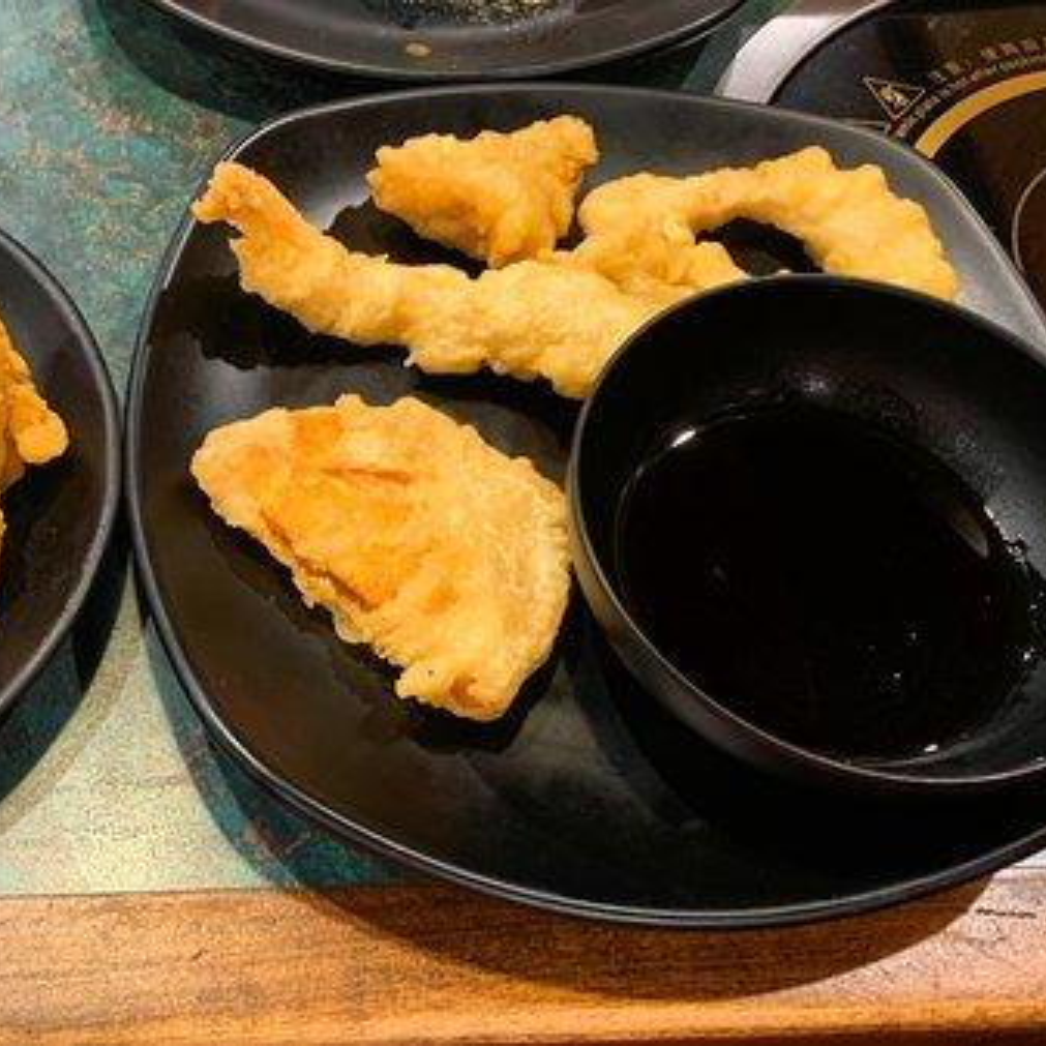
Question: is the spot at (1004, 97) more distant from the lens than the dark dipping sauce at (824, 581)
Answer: yes

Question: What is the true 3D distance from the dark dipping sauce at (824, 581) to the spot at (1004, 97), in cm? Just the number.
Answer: 18.1

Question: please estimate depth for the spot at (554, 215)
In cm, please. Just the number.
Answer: 49.3

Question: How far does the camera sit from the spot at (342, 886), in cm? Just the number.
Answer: 43.2

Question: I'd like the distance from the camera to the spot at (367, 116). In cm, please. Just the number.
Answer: 50.7

